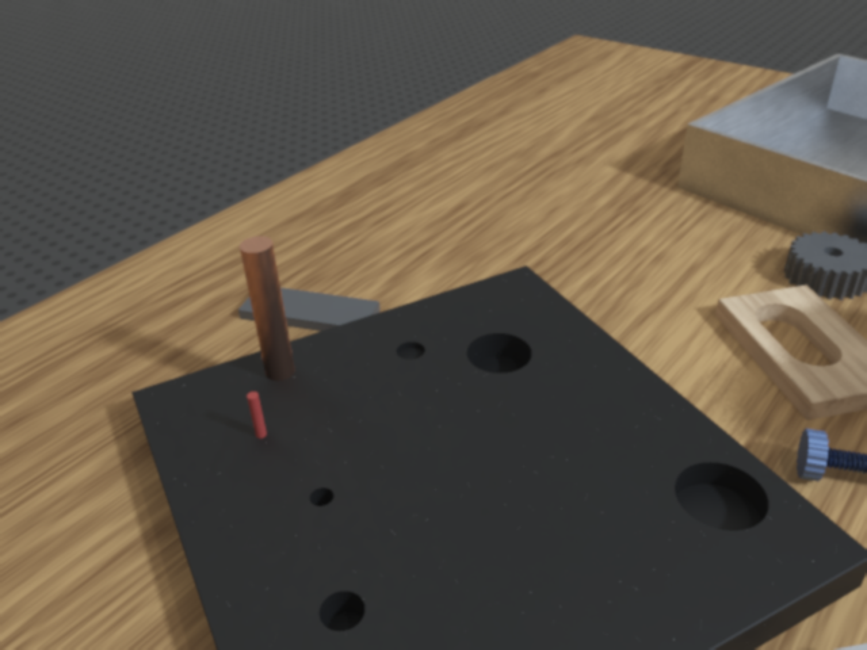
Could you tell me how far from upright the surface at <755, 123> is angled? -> 0 degrees
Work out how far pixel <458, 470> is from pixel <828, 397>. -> 15.9 cm
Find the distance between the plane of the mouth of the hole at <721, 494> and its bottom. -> 1.2 cm
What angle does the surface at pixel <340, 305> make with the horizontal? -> 0 degrees
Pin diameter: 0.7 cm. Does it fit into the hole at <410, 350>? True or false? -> true
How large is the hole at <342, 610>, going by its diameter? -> 1.4 cm
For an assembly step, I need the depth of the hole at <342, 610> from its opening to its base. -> 1.2 cm
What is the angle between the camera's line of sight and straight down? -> 54 degrees
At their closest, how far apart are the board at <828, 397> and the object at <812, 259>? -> 0.8 cm
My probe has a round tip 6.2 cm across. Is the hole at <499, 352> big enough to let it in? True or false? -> false
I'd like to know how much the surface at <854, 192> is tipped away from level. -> 90 degrees
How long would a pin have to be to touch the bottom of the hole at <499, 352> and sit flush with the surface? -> 1.4 cm
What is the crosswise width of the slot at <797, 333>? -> 2.4 cm
